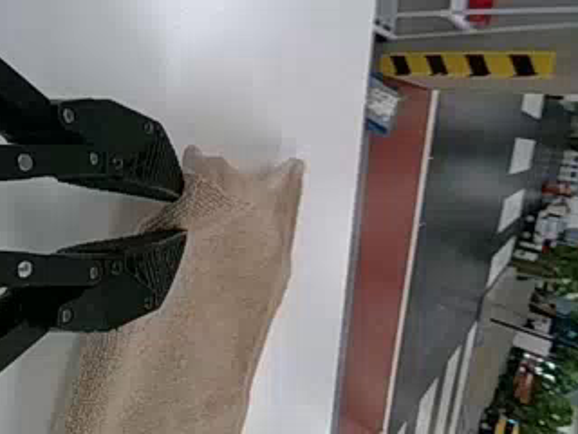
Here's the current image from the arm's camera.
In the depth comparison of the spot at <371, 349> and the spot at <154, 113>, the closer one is the spot at <154, 113>.
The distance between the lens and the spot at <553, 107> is 8131 mm.
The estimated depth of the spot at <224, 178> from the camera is 271 mm.
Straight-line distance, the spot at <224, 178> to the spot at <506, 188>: 6503 mm.
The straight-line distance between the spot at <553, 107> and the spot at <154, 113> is 10137 mm.
